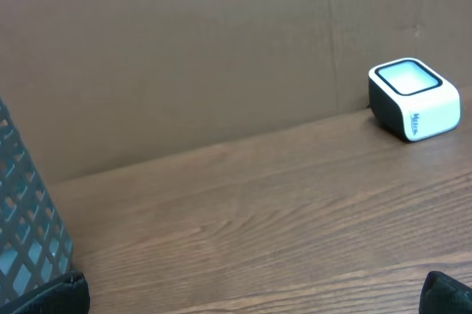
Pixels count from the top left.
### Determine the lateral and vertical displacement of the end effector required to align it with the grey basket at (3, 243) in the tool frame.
Left by 184 millimetres; down by 76 millimetres.

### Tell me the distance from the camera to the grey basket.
237 millimetres.

